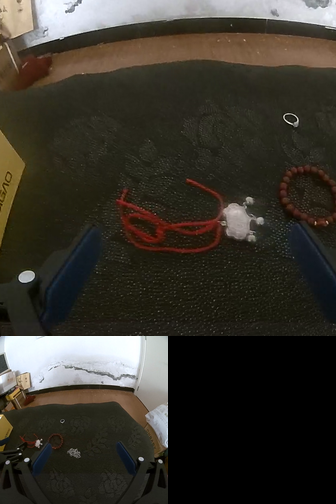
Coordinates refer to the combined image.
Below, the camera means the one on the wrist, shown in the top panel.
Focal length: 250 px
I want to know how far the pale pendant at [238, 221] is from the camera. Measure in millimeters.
195 mm
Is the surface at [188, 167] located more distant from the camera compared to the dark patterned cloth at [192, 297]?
yes
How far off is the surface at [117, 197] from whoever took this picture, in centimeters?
22.8 cm
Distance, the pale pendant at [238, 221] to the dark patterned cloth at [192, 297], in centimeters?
7.3 cm
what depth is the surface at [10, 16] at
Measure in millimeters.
1007 mm
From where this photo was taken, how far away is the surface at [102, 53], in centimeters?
131.8 cm
